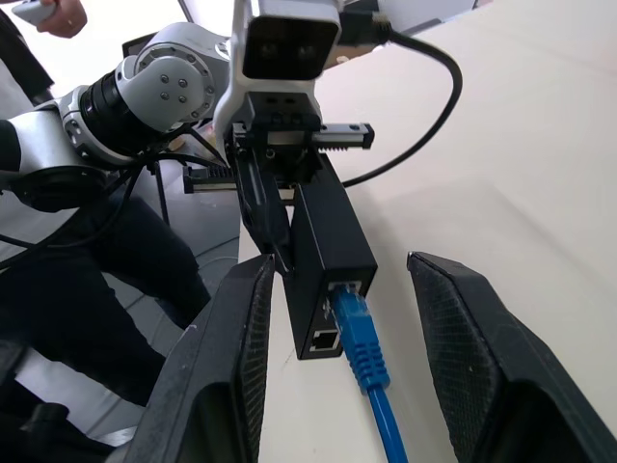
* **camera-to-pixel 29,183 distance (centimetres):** 27
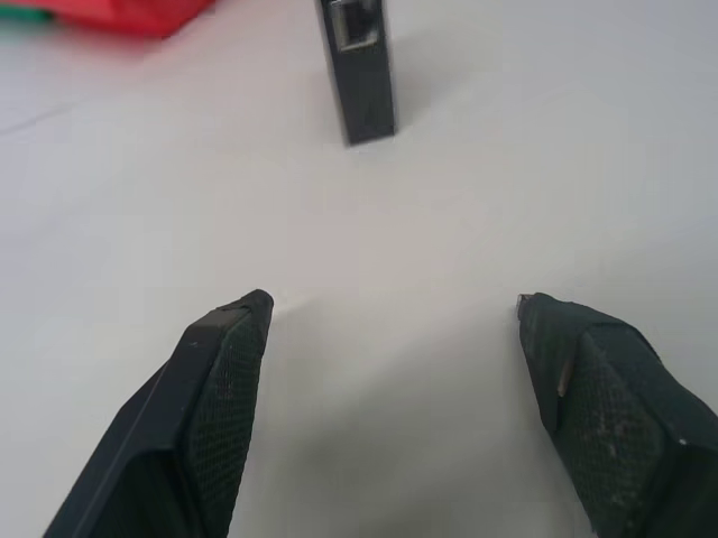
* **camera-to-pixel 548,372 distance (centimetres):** 8
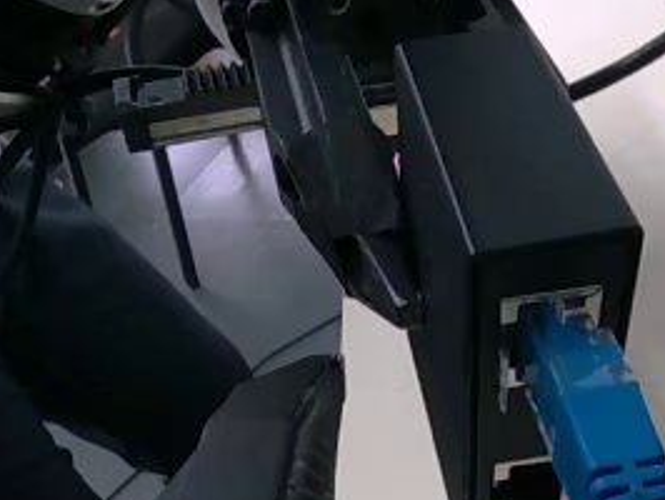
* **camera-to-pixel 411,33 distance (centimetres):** 18
